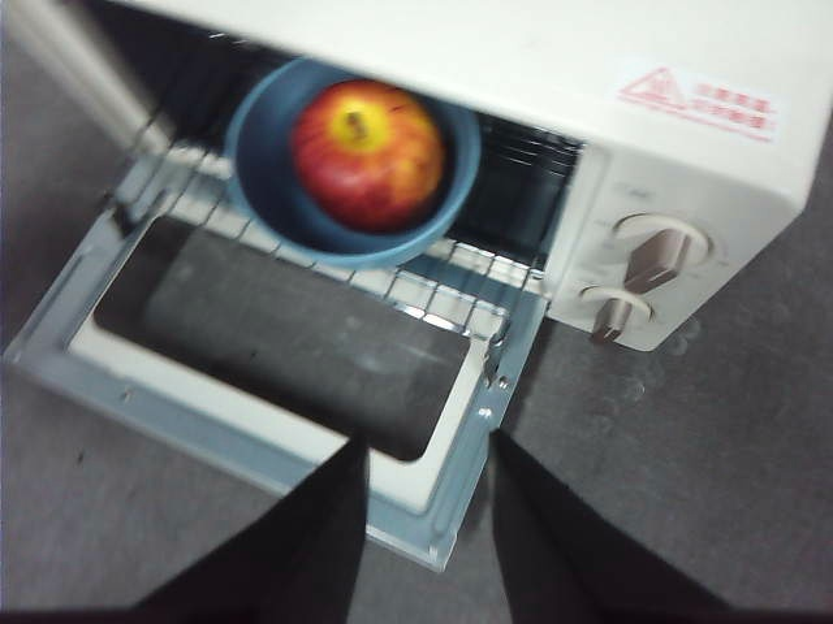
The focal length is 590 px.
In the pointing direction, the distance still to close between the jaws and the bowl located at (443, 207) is 7.3in.
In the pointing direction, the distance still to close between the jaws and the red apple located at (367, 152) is 7.0in.
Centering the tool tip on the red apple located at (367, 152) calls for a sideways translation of 1.1in left.
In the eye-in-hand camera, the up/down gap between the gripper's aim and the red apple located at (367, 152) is 1.6in up.
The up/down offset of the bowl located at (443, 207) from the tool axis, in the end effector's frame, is 0.6in up.
